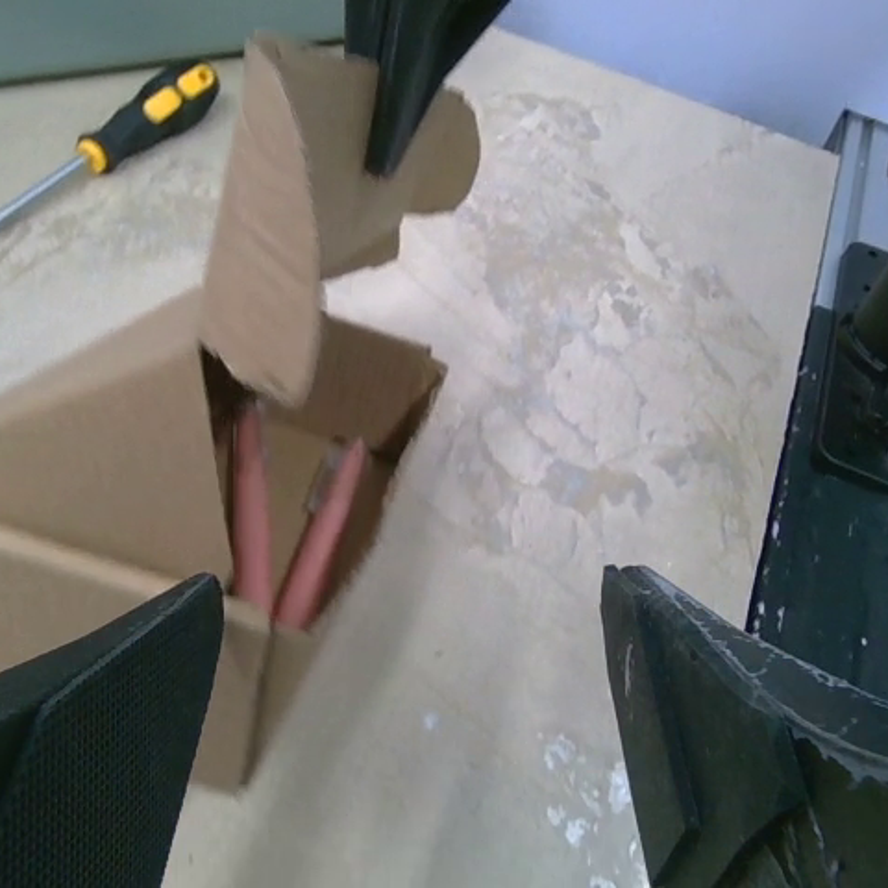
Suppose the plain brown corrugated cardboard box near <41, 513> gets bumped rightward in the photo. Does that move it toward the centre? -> Yes
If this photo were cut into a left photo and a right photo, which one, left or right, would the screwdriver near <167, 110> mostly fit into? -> Left
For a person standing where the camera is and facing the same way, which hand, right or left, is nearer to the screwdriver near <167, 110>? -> Left
